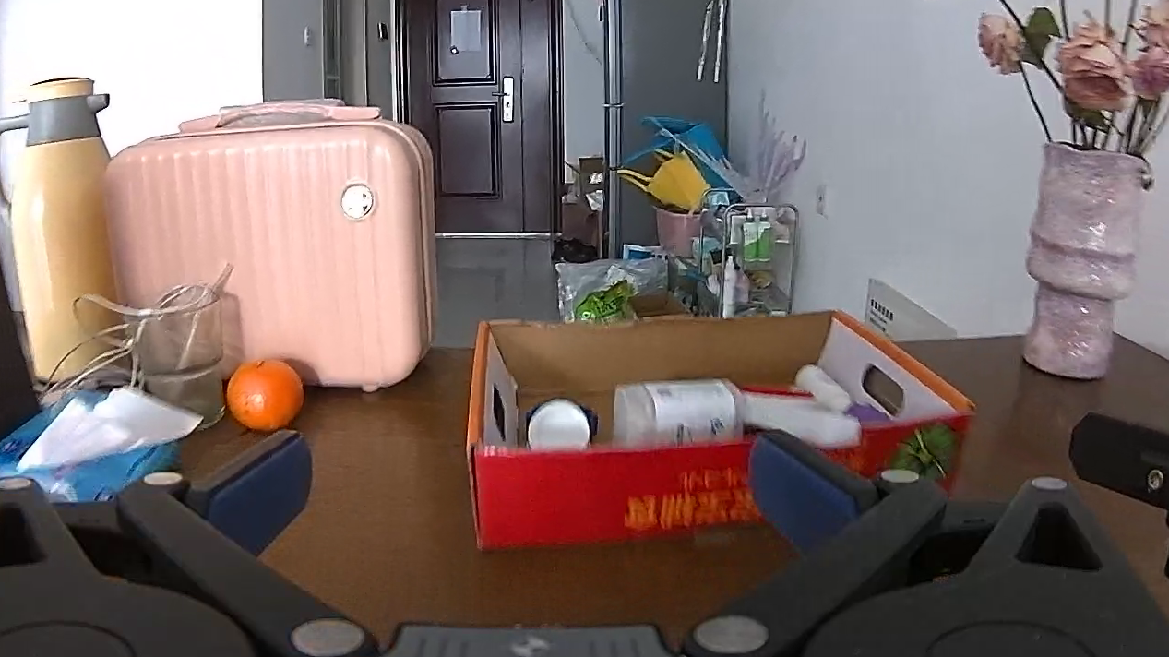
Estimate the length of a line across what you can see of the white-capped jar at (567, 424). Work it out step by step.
True span ≈ 4.9 cm
Opposite edges: (526, 424), (597, 424)
Span in pixels = 597 − 526 = 71 px
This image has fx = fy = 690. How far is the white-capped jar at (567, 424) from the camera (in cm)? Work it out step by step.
Depth = focal length × true span / span in pixels = 690 × 4.9 / 71 = 47.6 cm
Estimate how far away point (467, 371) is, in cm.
66.5
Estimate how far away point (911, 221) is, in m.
1.382
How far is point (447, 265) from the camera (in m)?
4.252
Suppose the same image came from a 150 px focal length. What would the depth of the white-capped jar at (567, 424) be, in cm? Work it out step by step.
Depth = focal length × true span / span in pixels = 150 × 4.9 / 71 = 10.4 cm
